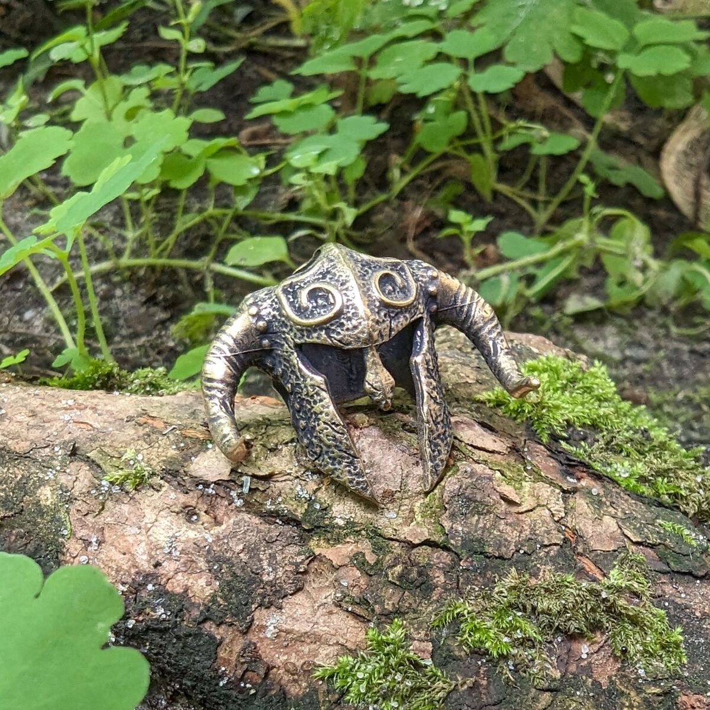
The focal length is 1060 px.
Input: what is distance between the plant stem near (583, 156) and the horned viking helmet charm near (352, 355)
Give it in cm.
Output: My estimate is 9.3 cm.
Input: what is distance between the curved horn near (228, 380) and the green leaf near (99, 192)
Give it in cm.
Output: My estimate is 2.8 cm.
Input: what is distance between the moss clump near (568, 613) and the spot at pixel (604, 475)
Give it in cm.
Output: My estimate is 2.2 cm.
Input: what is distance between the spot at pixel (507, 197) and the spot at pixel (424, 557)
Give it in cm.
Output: My estimate is 11.9 cm.
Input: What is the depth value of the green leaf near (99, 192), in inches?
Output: About 5.1 in.
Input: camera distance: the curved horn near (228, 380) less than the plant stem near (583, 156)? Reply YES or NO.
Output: YES.
